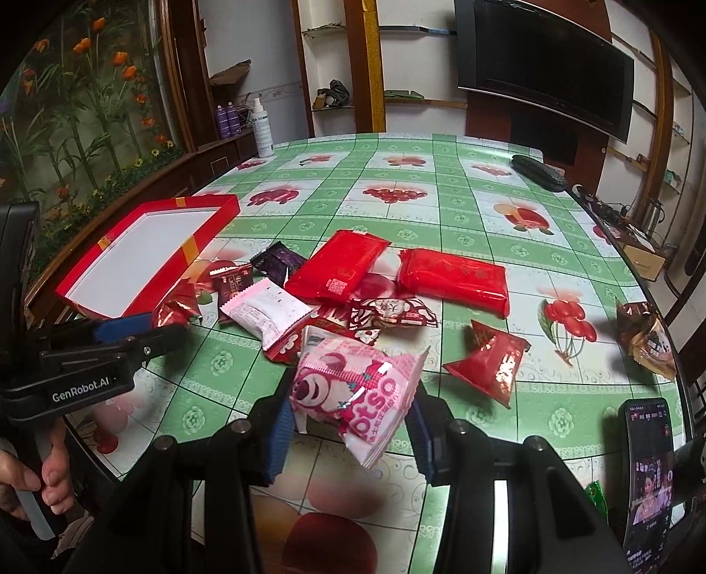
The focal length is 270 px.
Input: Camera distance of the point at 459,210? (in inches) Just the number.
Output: 13.3
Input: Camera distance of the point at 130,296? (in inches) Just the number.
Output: 10.3
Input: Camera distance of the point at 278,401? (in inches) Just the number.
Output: 3.4
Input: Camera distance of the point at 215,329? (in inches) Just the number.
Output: 8.8
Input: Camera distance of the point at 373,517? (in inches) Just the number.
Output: 4.6
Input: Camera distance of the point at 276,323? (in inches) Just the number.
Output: 8.1
